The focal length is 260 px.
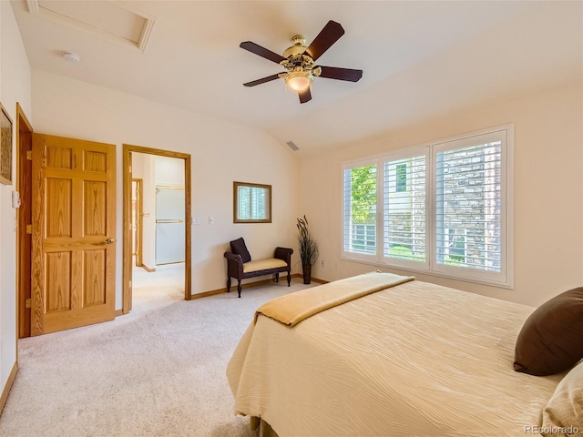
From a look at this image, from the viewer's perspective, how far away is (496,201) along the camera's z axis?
289 cm

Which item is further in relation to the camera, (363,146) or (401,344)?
(363,146)

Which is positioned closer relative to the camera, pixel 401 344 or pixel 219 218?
pixel 401 344

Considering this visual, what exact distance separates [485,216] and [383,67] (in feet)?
6.70

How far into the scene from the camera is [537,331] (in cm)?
102

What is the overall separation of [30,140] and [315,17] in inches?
126

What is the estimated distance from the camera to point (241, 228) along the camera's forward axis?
15.3 ft

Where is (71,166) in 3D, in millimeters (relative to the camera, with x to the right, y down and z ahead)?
(-2528, -602, 2961)

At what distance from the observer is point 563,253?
2.51 m

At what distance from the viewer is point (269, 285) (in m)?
4.86

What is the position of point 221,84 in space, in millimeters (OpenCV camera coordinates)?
(-862, -1662, 3188)

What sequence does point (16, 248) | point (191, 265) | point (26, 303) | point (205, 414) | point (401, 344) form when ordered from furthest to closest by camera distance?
point (191, 265)
point (26, 303)
point (16, 248)
point (205, 414)
point (401, 344)

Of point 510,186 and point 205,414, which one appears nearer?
point 205,414

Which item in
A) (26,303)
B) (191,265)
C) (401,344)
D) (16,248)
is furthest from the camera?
(191,265)

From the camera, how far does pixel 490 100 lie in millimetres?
2883

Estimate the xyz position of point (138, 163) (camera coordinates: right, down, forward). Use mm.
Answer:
(-3703, -1338, 6254)

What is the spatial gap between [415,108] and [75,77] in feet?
13.7

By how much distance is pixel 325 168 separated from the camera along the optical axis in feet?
16.1

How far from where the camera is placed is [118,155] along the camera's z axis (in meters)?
3.38

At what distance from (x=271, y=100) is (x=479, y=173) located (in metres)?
2.79

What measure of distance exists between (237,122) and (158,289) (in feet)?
10.7

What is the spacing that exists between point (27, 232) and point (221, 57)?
9.06 feet

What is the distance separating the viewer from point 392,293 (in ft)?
6.61
